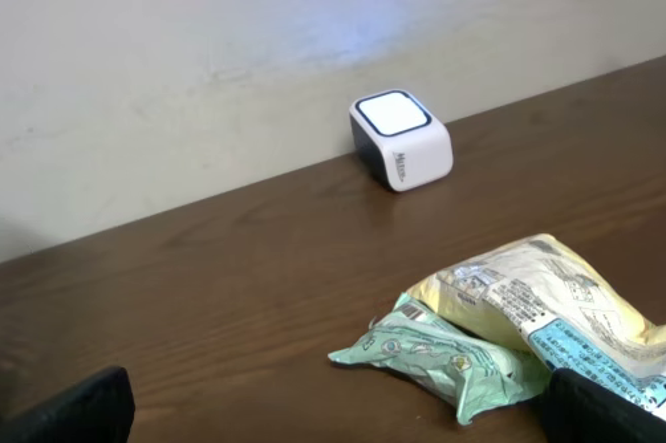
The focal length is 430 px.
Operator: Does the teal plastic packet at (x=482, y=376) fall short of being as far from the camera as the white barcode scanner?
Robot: Yes.
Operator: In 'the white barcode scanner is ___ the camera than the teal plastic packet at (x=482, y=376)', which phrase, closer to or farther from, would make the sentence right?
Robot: Farther from.
